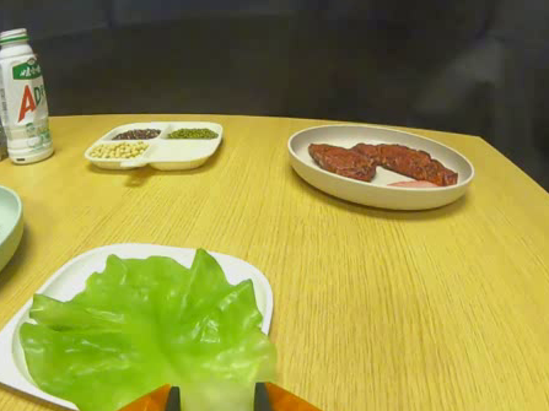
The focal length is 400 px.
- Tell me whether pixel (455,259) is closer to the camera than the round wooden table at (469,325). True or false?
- false
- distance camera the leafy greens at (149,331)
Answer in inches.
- Approximately 6.4 inches.
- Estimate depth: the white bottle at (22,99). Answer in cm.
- 42.7 centimetres from the camera.
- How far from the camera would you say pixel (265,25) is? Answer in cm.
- About 59.3 centimetres.
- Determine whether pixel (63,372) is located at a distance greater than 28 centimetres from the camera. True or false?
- false
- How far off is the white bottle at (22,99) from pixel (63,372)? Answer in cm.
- Around 43.9 centimetres, point to point.
